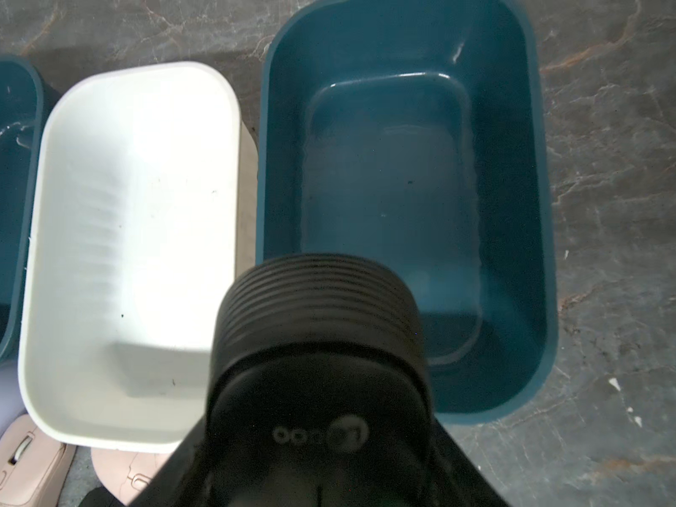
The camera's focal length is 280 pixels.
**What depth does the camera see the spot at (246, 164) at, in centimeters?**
18.9 cm

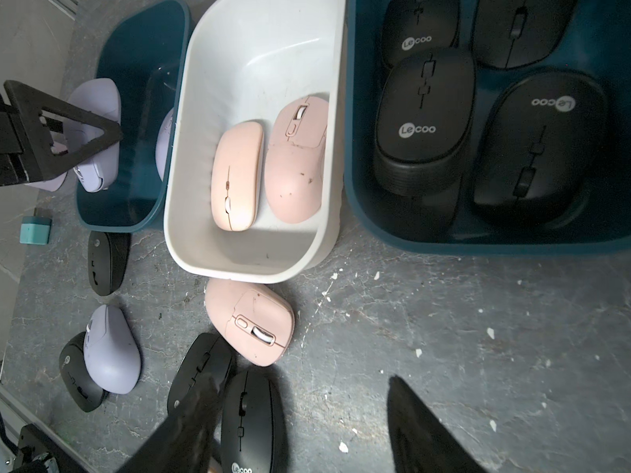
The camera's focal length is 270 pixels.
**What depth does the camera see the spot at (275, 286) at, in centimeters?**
26.2 cm

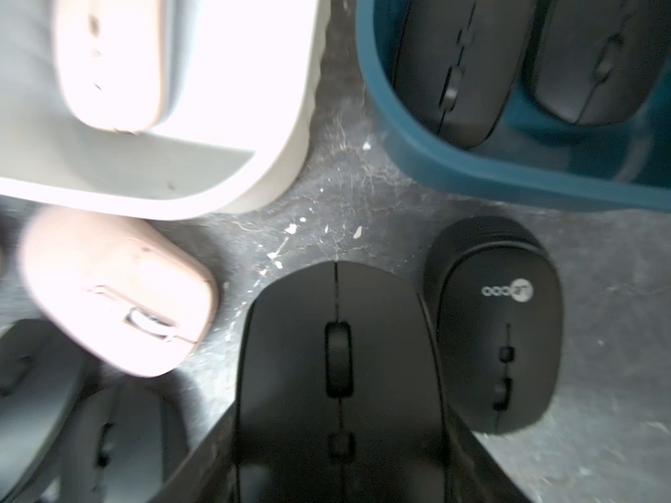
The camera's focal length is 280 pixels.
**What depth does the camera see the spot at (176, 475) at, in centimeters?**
6.9 cm

